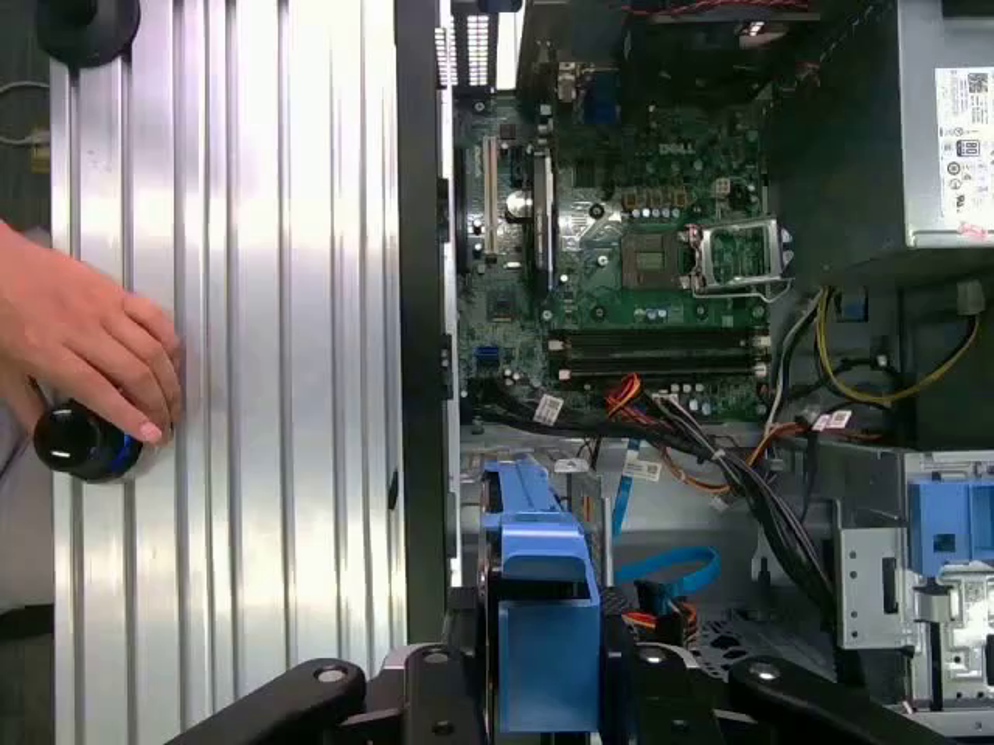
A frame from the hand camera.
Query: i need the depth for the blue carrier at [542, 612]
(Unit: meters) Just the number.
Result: 0.123
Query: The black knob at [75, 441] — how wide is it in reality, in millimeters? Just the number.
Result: 43
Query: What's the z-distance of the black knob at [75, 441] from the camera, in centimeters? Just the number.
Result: 41.1
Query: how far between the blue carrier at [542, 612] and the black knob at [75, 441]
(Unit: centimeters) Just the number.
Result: 41.0
